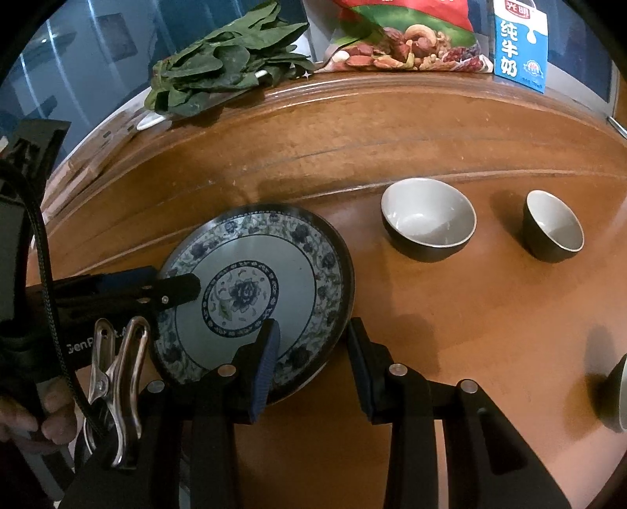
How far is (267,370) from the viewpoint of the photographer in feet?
0.284

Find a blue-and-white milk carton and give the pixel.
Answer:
(519,43)

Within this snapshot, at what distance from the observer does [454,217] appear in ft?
0.442

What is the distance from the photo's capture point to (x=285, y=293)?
146 millimetres

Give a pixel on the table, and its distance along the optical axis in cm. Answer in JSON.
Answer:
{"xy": [470, 313], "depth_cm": 11.8}

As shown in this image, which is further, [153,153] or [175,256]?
[175,256]

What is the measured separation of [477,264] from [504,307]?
3.5 cm

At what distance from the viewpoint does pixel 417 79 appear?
0.120 meters

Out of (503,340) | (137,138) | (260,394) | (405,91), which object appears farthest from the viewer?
(137,138)

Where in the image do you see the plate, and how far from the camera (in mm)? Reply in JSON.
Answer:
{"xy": [306, 251], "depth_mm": 158}

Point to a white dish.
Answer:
(151, 121)

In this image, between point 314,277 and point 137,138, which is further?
point 137,138

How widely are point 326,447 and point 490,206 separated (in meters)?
0.210

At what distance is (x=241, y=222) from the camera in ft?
0.609

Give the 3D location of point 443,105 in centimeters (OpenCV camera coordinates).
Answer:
(9.4, -11.5, 12.9)

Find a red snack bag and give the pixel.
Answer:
(408, 43)

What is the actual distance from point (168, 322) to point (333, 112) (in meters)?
0.184

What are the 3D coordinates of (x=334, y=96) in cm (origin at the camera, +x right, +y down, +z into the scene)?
(1.4, -10.7, 12.8)

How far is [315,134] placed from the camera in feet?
0.490

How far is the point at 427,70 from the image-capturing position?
0.120 meters

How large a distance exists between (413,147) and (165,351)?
232mm

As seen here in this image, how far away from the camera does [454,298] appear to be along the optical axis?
12.6 cm
